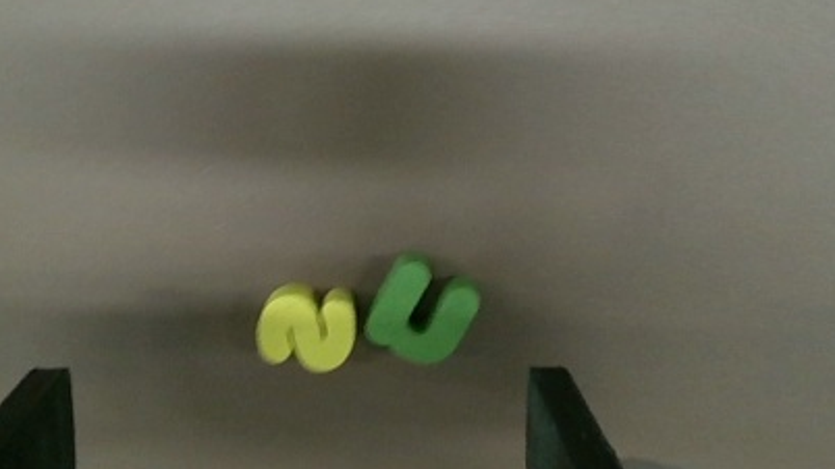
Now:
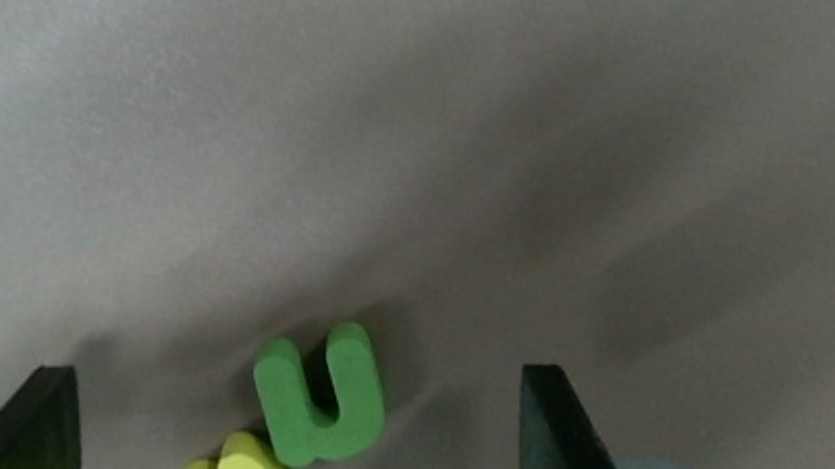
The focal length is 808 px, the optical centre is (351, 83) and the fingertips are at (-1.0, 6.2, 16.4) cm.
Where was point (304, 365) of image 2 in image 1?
[429, 283]
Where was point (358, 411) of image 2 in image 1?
[440, 337]
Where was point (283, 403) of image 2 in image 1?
[402, 297]
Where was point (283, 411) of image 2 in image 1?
[398, 302]
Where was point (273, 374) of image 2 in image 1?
[407, 274]
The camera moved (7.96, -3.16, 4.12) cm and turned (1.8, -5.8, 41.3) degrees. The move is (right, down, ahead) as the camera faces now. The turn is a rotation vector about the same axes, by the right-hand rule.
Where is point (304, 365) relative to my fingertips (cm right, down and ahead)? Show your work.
Same point in image 1: (429, 283)
Lens distortion: small
With the camera's turn undone = (429, 283) rotated by (-1.8, 5.8, -41.3) degrees = (632, 180)
Shift in x = 632 − 304 = 328 px
Pixels from centre = 632 − 351 = 281 px
Depth = (focal length × move right − pixels from centre × move ahead) / shift = (808 × 7.96 − 281 × 4.12) / 328 = (6431.68 − 1157.72) / 328 = 5273.96 / 328 = 16.1 cm
Right of the camera = (x − centre x) × depth / focal length = (304 − 351) × 16.1 / 808 = -0.9 cm
Down from the camera = (y − centre y) × depth / focal length = (365 − 83) × 16.1 / 808 = 5.6 cm
From the fingertips = (right, down, depth) − fingertips = (-0.9, 5.6, 16.1) − (-1.0, 6.2, 16.4) = (0.1, -0.6, -0.3) cm
Is that point where the fingertips would close? yes
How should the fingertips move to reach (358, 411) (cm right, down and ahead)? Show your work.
Same point in image 1: (440, 337)
Lens distortion: small
With the camera's turn undone = (440, 337) rotated by (-1.8, 5.8, -41.3) degrees = (679, 215)
Shift in x = 679 − 358 = 321 px
Pixels from centre = 679 − 351 = 328 px
Depth = (focal length × move right − pixels from centre × move ahead) / shift = (808 × 7.96 − 328 × 4.12) / 321 = (6431.68 − 1351.36) / 321 = 5080.32 / 321 = 15.8 cm
Right of the camera = (x − centre x) × depth / focal length = (358 − 351) × 15.8 / 808 = 0.1 cm
Down from the camera = (y − centre y) × depth / focal length = (411 − 83) × 15.8 / 808 = 6.4 cm
From the fingertips = (right, down, depth) − fingertips = (0.1, 6.4, 15.8) − (-1.0, 6.2, 16.4) = (1.1, 0.2, -0.6) cm
Is that point where the fingertips would close? yes
